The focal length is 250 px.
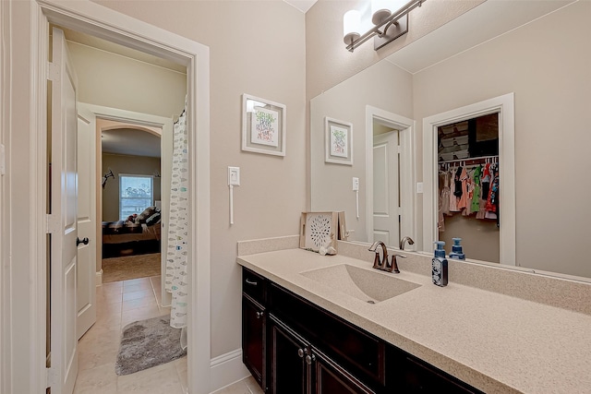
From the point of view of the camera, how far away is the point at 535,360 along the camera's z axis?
56cm

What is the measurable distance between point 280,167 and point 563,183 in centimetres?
148

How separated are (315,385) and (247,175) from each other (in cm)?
123

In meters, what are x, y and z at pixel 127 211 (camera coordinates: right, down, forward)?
(-5.97, 0.53, 8.92)

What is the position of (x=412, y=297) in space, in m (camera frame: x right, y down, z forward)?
(0.44, 0.38, 0.95)

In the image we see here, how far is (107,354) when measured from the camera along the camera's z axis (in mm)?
1972

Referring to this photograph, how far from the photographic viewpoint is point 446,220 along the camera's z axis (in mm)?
1204

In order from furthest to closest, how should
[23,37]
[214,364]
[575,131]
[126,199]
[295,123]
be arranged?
1. [126,199]
2. [295,123]
3. [214,364]
4. [23,37]
5. [575,131]

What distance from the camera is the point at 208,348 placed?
155cm

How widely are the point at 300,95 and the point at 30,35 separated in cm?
152

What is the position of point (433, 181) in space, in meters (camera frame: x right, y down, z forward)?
(0.70, -0.08, 1.26)

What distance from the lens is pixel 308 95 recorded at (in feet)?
6.59

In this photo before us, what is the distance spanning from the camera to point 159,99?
119 inches

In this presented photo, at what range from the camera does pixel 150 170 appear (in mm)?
9250

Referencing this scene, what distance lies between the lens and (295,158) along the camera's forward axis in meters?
1.99

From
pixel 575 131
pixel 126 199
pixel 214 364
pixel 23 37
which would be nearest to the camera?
pixel 575 131

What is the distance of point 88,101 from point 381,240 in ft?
10.4

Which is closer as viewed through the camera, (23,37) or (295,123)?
(23,37)

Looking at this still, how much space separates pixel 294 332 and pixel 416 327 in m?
0.62

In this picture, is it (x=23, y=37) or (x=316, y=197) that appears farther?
(x=316, y=197)

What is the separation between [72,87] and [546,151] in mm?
2675

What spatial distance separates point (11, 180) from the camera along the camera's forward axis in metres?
1.09
